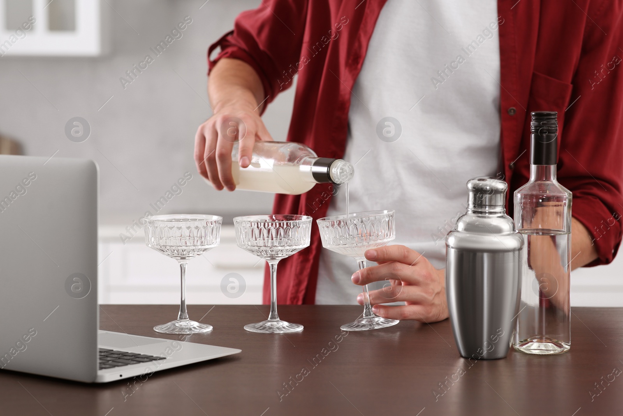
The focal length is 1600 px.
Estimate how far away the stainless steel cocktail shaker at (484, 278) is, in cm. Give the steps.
Edge pixels: (484, 177), (484, 358)
True span ≈ 18.9 cm
Span in the image = 358 − 177 = 181 px
Distance = focal length × true span ÷ span in the image = 1600 × 18.9 ÷ 181 = 167.1 cm
